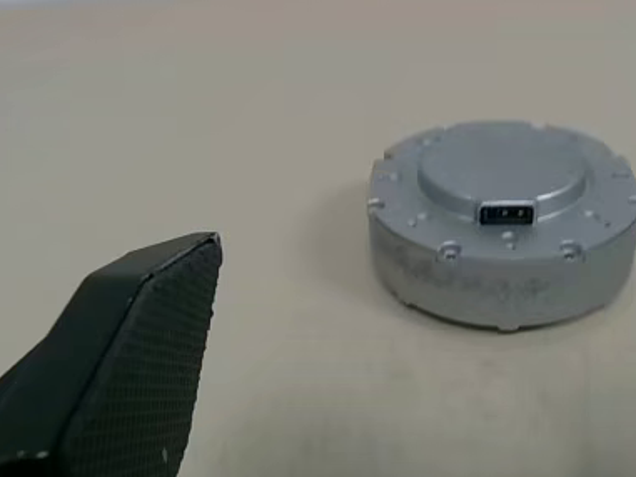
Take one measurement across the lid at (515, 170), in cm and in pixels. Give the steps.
Physical size ≈ 5.0 cm
Endpoints: (417, 168), (588, 172)
Size in the image = √((588 - 417)² + (172 - 168)²) = 171 px
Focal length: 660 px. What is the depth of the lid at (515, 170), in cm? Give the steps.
Depth = focal length × physical size / size in the image = 660 × 5.0 / 171 = 19.3 cm
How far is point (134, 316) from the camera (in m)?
0.07
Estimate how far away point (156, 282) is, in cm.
7.6
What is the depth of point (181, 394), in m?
0.08
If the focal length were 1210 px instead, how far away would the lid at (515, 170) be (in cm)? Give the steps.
Depth = focal length × physical size / size in the image = 1210 × 5.0 / 171 = 35.4 cm
